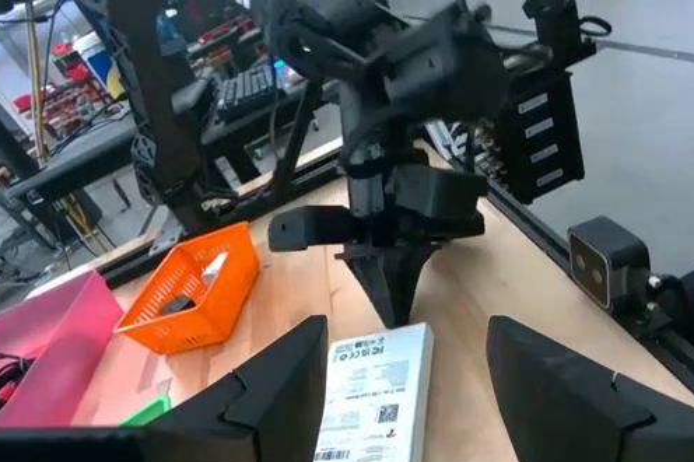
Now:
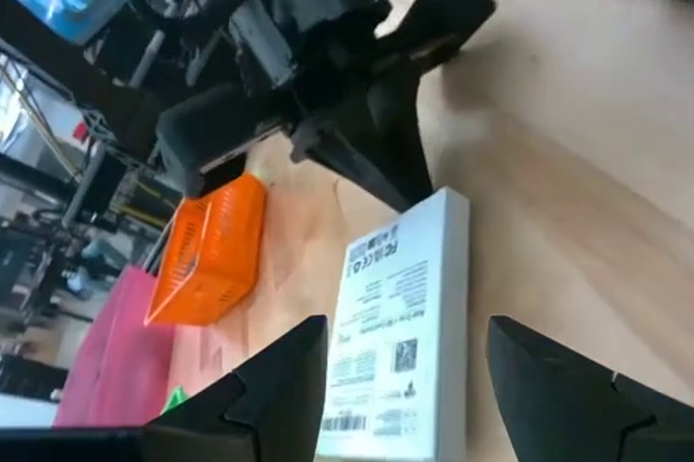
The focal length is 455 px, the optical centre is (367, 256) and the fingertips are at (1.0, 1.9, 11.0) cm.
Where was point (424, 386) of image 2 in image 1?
[404, 431]
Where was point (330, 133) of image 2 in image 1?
[377, 259]
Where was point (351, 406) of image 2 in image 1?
[335, 445]
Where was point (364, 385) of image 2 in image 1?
[348, 431]
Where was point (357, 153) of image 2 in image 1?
[383, 276]
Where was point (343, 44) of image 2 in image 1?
[412, 218]
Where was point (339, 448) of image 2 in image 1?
out of view
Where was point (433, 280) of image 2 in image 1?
[413, 372]
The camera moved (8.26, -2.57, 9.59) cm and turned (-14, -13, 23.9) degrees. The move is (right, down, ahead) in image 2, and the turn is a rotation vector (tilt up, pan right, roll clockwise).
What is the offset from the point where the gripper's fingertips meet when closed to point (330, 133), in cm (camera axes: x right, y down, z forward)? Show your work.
Same point in image 1: (377, 259)
Lens distortion: small
With the camera's turn undone = (377, 259) rotated by (14, 13, -23.9) degrees = (458, 120)
Parallax in x = 458 - 330 = 128 px
Pixels from centre = 458 - 367 = 91 px
Depth = (focal length · move right - pixels from centre · move ahead) / parallax = (455 · 8.26 - 91 · 9.59) / 128 = (3758.3 - 872.69) / 128 = 2885.61 / 128 = 22.5 cm
Right of the camera = (x - centre x) · depth / focal length = (330 - 367) · 22.5 / 455 = -1.8 cm
Down from the camera = (y - centre y) · depth / focal length = (133 - 256) · 22.5 / 455 = -6.1 cm
From the fingertips = (right, down, depth) - fingertips = (-1.8, -6.1, 22.5) - (1.0, 1.9, 11.0) = (-2.8, -8.0, 11.5) cm
Between the fingers? no
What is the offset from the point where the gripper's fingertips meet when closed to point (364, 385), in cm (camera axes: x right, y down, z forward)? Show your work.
Same point in image 1: (348, 431)
Lens distortion: small
With the camera's turn undone = (348, 431) rotated by (14, 13, -23.9) degrees = (496, 290)
Parallax in x = 496 - 364 = 132 px
Pixels from centre = 496 - 367 = 129 px
Depth = (focal length · move right - pixels from centre · move ahead) / parallax = (455 · 8.26 - 129 · 9.59) / 132 = (3758.3 - 1237.11) / 132 = 2521.19 / 132 = 19.1 cm
Right of the camera = (x - centre x) · depth / focal length = (364 - 367) · 19.1 / 455 = -0.1 cm
Down from the camera = (y - centre y) · depth / focal length = (385 - 256) · 19.1 / 455 = 5.4 cm
From the fingertips = (right, down, depth) - fingertips = (-0.1, 5.4, 19.1) - (1.0, 1.9, 11.0) = (-1.1, 3.5, 8.1) cm
Between the fingers? no
